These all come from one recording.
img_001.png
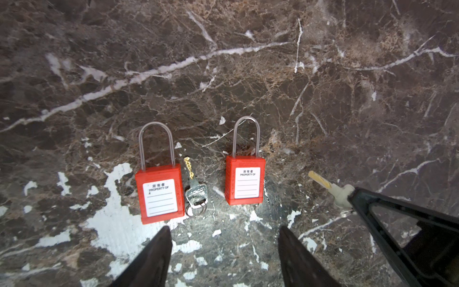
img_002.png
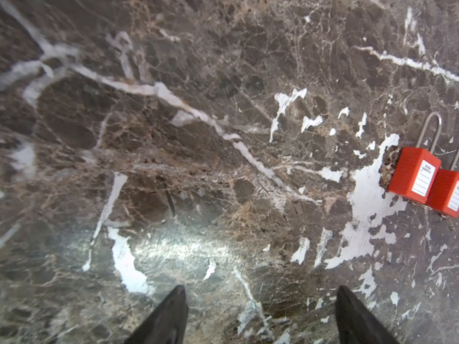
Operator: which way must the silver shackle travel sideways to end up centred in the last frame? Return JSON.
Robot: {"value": "left"}
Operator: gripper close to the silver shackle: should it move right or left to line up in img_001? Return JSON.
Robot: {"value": "left"}
